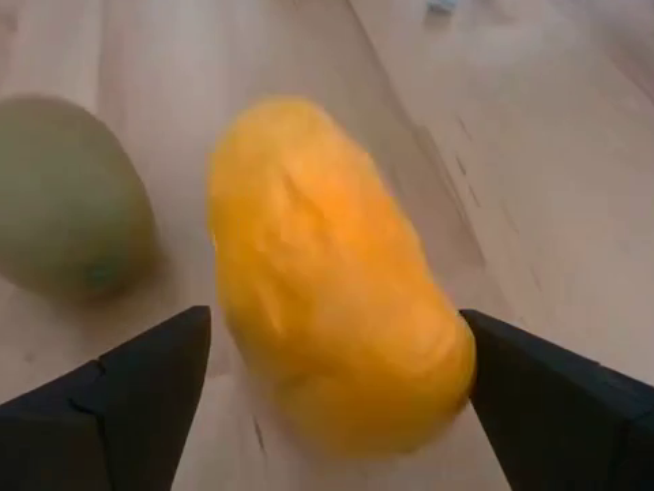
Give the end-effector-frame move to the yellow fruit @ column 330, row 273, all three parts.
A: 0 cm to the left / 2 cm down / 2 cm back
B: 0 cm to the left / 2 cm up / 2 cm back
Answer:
B
